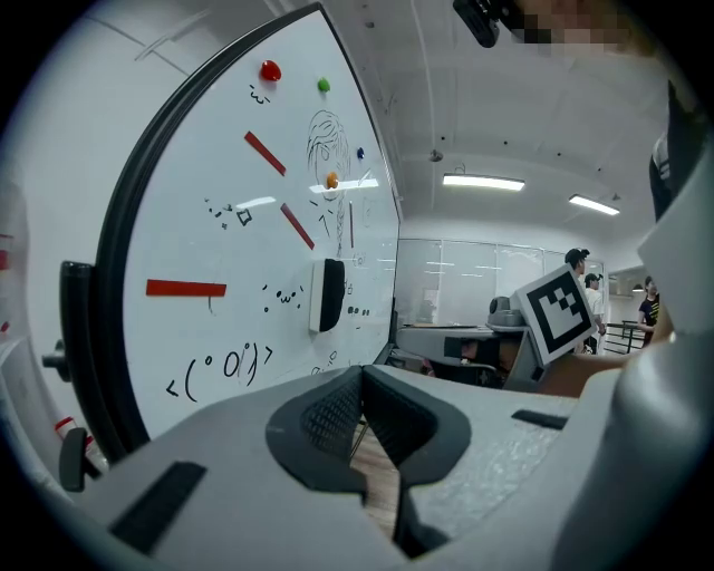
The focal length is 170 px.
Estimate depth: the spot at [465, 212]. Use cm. Around 287.8 centimeters
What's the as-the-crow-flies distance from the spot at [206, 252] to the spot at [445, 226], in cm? Around 357.9 centimeters
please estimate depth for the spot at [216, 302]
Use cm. Around 11.8 centimeters
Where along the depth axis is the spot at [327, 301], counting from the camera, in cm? Around 24.5 centimeters
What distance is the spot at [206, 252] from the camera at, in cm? Around 10.6 centimeters
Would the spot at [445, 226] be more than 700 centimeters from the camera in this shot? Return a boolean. False
